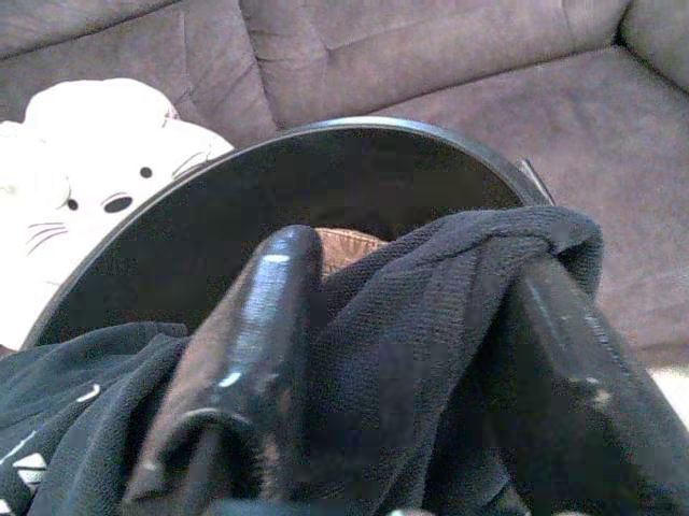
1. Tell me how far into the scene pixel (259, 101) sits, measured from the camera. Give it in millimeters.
Roughly 845 mm.
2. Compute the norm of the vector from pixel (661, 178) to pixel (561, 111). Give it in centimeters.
Approximately 19.2 cm.
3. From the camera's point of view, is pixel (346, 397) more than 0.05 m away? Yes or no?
Yes
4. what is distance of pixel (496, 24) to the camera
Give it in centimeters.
That's 72.9 cm.
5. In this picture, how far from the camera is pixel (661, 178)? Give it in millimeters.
Approximately 544 mm.
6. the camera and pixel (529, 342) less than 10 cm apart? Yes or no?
Yes
